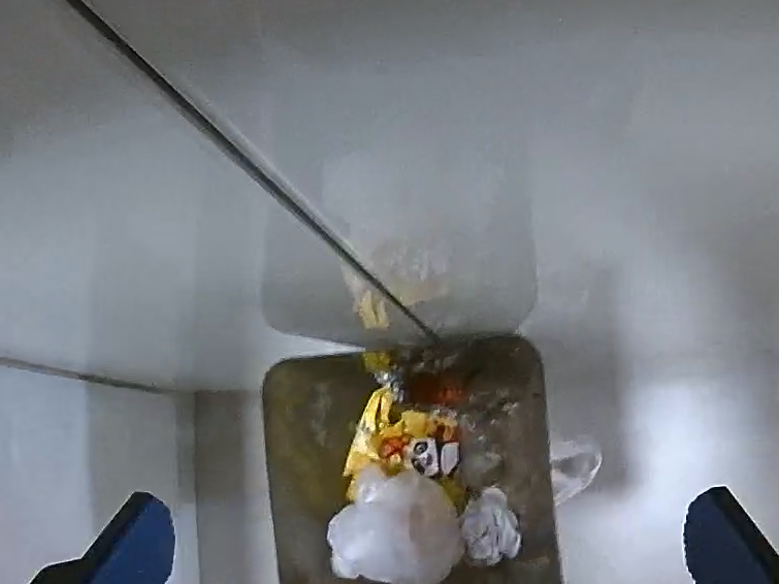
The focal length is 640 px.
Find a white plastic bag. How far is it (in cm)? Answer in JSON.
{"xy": [399, 531], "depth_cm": 46.8}
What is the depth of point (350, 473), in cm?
50.0
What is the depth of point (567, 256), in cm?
25.5
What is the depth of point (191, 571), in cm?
76.2
